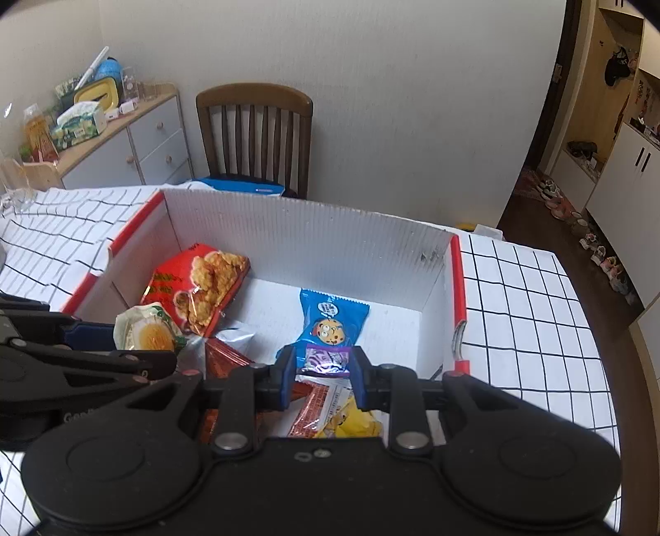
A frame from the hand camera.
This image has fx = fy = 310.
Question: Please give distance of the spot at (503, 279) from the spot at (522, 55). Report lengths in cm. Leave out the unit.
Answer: 86.1

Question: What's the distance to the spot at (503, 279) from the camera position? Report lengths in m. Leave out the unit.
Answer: 0.353

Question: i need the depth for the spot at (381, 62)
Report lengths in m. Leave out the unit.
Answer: 0.761

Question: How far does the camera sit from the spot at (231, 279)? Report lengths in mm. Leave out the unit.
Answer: 286

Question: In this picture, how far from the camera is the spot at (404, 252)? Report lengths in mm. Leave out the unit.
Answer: 263

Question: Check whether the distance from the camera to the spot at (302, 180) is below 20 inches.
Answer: no

